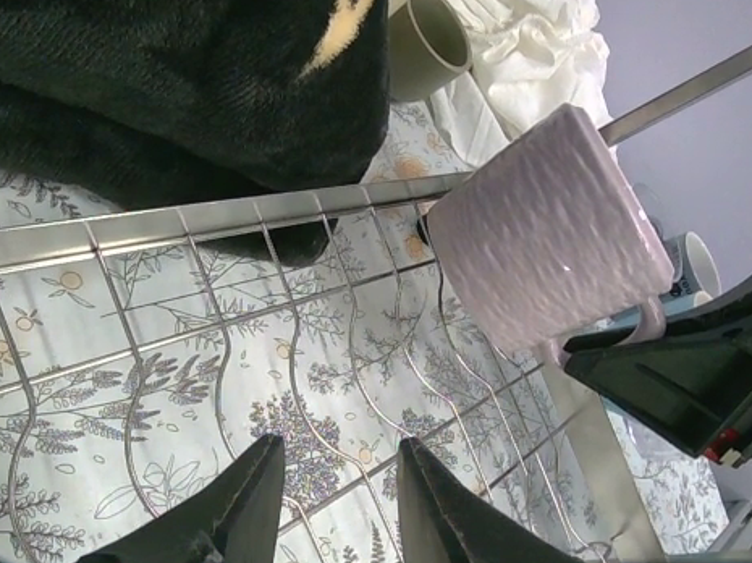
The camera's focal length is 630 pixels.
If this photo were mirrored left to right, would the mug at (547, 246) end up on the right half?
no

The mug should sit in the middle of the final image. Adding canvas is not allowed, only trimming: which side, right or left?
left

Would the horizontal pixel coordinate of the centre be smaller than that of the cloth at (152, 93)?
no

